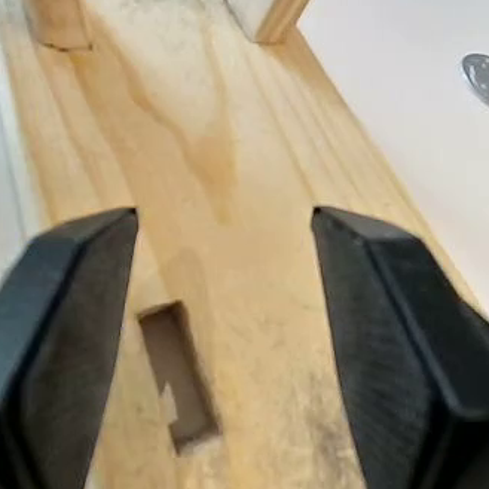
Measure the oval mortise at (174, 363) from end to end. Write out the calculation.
True size ≈ 3.6 cm
Edge pixels: (159, 308), (197, 441)
Size in the image = √((197 − 159)² + (441 − 308)²) = 138 px
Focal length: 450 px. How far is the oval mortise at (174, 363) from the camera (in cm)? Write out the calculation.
Distance from the camera = focal length × true size / size in the image = 450 × 3.6 / 138 = 11.7 cm
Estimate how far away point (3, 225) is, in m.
0.15
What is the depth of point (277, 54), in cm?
20.4
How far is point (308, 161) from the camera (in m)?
0.17
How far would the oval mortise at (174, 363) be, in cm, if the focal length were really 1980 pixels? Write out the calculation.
Distance from the camera = focal length × true size / size in the image = 1980 × 3.6 / 138 = 51.7 cm
